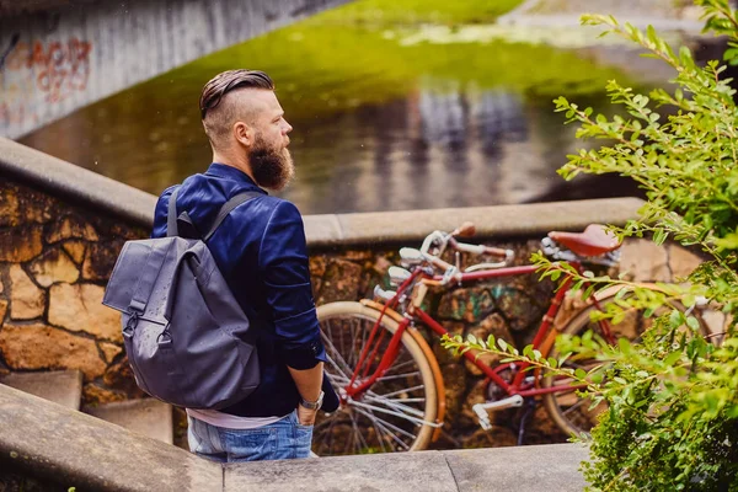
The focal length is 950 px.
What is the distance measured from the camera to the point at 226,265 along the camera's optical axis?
289cm

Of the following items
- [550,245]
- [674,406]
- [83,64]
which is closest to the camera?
[674,406]

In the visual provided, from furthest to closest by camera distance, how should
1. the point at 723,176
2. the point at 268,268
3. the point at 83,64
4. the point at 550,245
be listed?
the point at 83,64, the point at 550,245, the point at 268,268, the point at 723,176

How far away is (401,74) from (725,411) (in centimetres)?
2567

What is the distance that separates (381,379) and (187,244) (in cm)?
245

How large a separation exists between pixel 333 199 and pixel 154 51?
12.9 feet

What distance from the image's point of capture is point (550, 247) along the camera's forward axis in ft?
15.5

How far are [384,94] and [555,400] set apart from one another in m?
19.1

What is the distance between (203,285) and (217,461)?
0.65 metres

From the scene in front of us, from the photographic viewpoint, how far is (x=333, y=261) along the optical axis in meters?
5.12

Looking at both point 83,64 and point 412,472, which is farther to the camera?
point 83,64

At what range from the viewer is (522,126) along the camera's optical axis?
1897cm

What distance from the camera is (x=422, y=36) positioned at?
125 feet

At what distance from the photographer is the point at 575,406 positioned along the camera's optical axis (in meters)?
5.18

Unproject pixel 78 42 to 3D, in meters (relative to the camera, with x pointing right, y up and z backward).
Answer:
(-2.75, 1.92, -8.95)

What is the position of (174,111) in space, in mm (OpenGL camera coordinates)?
(-4538, 3135, -22031)

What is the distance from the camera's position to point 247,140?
3.00 metres

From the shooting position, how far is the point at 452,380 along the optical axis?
5266 millimetres

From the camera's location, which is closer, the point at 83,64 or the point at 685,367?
the point at 685,367

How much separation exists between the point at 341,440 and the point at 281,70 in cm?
2439

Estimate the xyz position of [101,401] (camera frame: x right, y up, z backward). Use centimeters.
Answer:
(-145, -84, -511)

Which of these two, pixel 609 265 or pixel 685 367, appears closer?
pixel 685 367

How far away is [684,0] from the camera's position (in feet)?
107
